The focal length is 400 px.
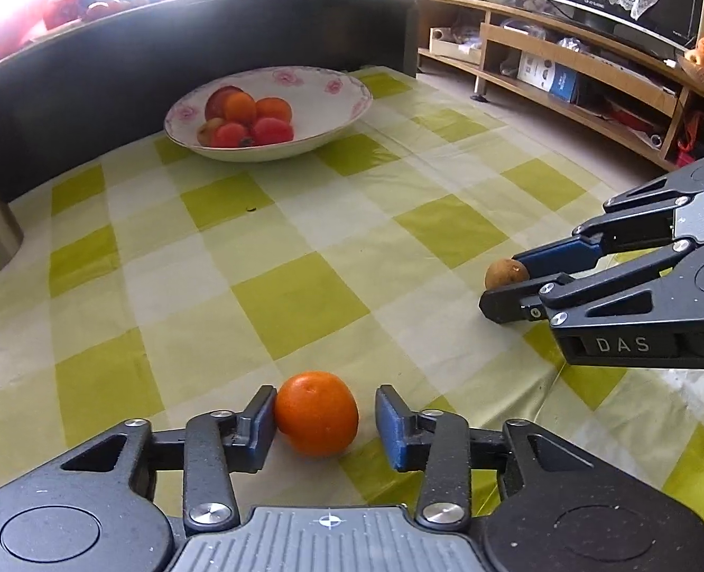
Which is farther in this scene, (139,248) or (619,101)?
(619,101)

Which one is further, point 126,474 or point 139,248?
point 139,248

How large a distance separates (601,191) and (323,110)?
0.263m

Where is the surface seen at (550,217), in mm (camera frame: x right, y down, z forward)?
(146, -51, 260)

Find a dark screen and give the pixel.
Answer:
[685, 3]

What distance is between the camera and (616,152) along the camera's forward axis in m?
1.070

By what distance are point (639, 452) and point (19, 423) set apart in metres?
0.315

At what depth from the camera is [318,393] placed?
13.3 centimetres

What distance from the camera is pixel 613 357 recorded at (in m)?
0.112

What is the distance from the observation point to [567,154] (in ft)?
3.357

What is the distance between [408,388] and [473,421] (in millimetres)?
33

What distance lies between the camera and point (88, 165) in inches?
12.43

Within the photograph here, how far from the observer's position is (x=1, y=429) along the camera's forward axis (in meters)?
0.137

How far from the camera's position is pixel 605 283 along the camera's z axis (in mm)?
125

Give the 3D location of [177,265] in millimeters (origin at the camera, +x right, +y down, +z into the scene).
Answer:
(-106, -13, 225)

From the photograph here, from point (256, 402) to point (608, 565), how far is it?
0.113 meters

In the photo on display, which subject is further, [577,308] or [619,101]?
[619,101]

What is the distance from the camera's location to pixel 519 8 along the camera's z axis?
1.175m
